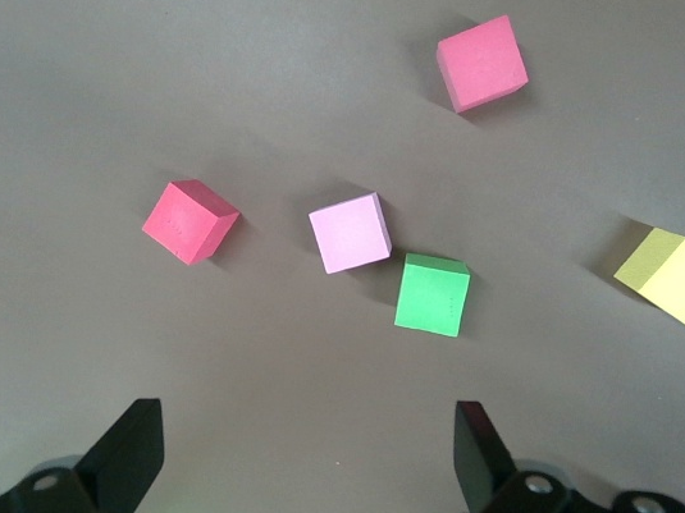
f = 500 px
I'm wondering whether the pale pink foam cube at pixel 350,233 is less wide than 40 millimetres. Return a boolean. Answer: False
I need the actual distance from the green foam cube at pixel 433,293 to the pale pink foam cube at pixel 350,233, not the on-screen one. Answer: Roughly 95 millimetres.
